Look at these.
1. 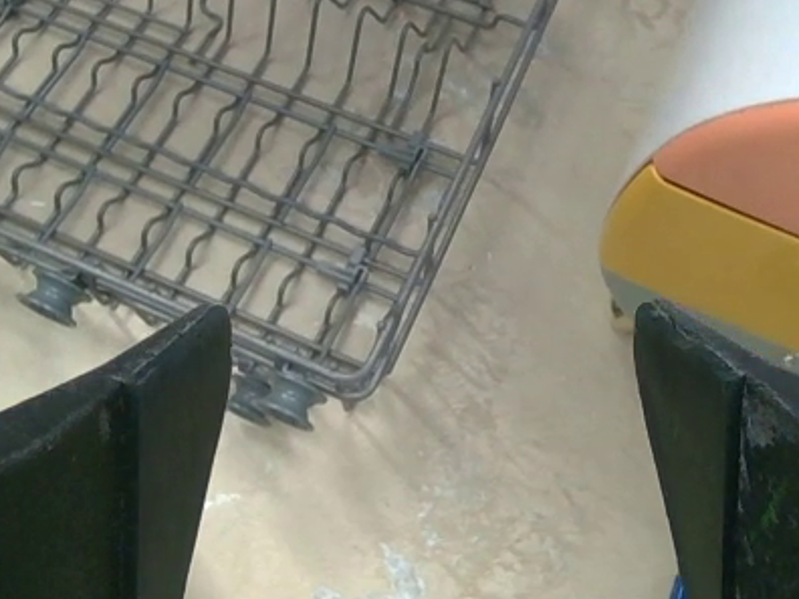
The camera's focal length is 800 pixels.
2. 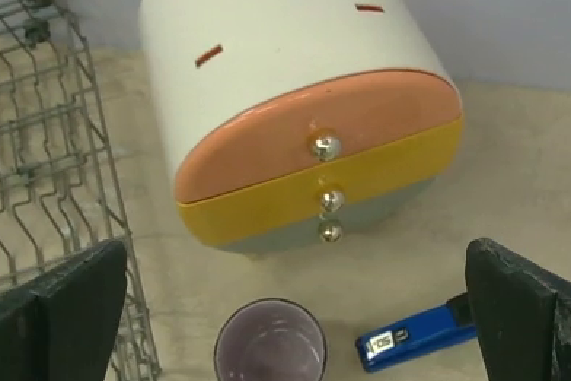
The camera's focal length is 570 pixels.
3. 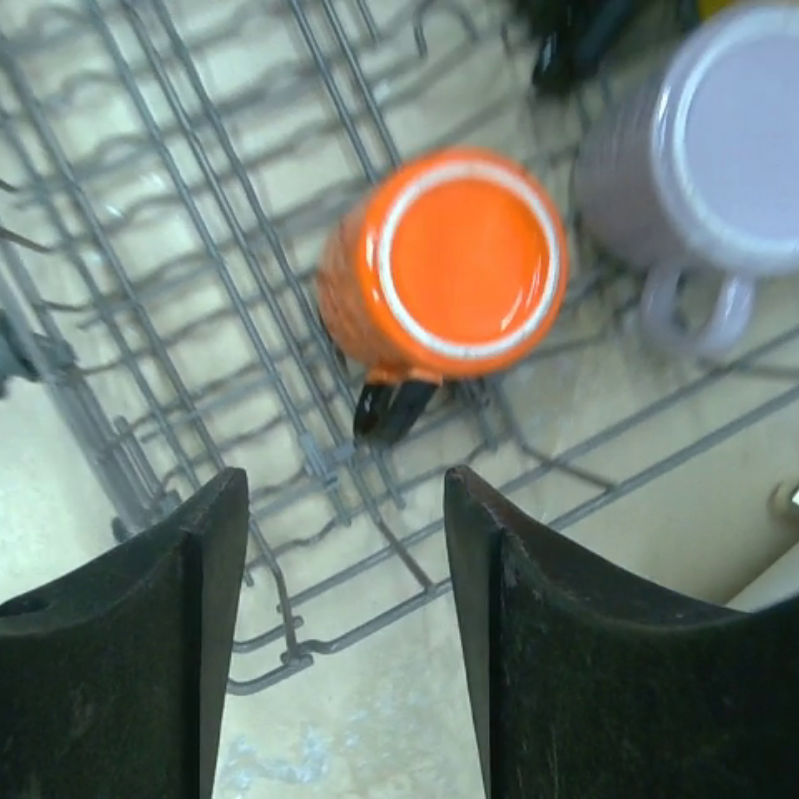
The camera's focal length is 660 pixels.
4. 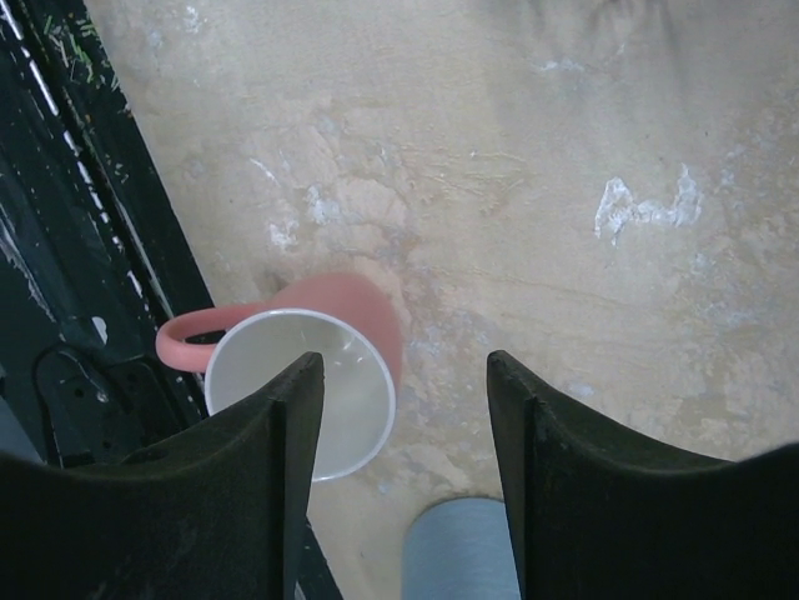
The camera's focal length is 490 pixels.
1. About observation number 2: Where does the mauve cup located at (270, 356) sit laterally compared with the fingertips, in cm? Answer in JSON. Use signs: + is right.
{"right_cm": -2.4}
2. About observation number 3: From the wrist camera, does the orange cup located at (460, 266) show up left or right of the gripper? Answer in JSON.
{"answer": "right"}
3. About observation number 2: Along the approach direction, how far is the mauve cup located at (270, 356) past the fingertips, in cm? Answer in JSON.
{"answer_cm": 11.9}
